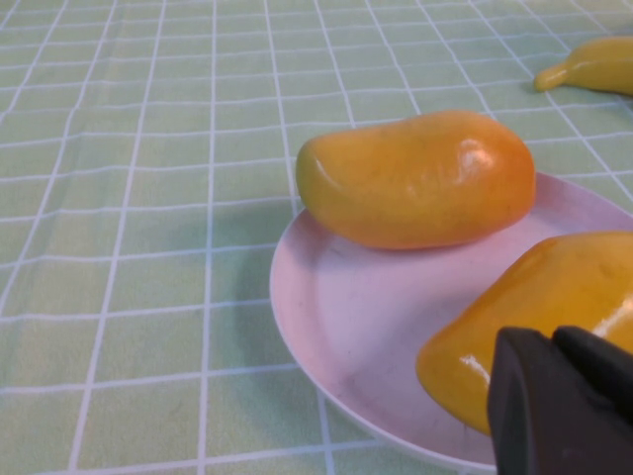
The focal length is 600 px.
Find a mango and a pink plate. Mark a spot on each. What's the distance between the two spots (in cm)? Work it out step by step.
Mango: at (445, 177), depth: about 26.5 cm
Pink plate: at (357, 309), depth: about 27.9 cm
Difference in the image plane: about 7.1 cm
Depth difference = 27.9 - 26.5 = 1.4 cm
Total distance = sqrt(difference in the image plane^2 + depth difference^2) = sqrt(7.1^2 + 1.4^2) = 7.2 cm
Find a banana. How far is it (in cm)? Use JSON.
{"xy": [598, 64], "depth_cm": 41.0}
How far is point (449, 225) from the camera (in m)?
0.28
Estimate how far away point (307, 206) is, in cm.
29.0
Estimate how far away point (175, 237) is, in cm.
32.3
